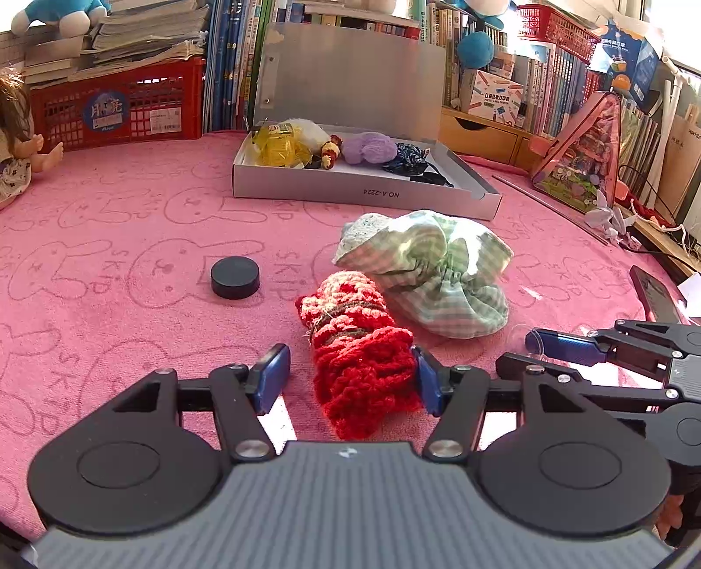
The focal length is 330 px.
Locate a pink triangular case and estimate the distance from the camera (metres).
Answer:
[583, 162], 0.476 metres

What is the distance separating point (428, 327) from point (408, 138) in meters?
0.428

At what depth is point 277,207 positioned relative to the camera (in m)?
0.307

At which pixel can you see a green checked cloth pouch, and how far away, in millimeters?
(430, 272), 201 millimeters

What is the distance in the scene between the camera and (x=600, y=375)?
0.189m

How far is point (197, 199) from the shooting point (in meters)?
0.300

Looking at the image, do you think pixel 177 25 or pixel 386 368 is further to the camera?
pixel 177 25

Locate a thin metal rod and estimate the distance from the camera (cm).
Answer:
(548, 206), 47.3 cm

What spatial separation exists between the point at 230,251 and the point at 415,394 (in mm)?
180

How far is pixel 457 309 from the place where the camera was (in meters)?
0.188

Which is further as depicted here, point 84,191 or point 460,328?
point 84,191

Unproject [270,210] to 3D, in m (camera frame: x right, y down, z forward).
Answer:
(-0.075, -0.061, 0.301)

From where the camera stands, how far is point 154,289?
195 millimetres

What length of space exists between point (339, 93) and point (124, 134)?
389 mm

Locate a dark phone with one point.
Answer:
(655, 298)

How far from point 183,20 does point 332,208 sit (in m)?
0.418

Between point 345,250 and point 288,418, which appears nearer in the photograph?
point 288,418

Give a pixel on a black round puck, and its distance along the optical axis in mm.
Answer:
(235, 277), 204 mm

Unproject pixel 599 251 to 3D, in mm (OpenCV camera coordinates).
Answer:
(360, -34, 373)

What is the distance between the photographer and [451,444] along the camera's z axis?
0.061 metres

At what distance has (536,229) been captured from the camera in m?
0.386

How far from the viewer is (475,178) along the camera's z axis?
404mm
